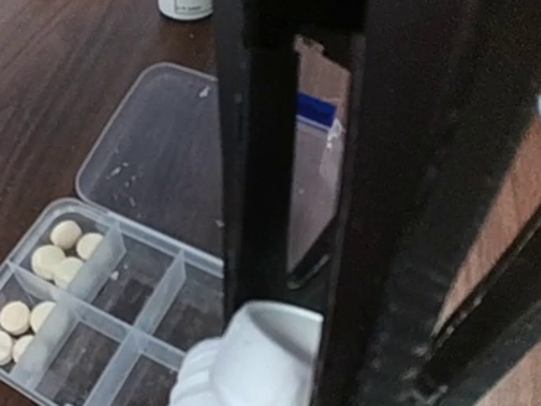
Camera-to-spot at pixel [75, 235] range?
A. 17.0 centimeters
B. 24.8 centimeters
A
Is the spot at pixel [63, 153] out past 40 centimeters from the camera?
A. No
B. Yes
A
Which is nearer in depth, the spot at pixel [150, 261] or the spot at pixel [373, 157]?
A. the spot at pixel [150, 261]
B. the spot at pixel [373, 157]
B
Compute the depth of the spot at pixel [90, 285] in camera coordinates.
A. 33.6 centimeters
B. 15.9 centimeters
B
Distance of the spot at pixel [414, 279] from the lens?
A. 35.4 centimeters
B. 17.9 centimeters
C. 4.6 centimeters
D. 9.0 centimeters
C
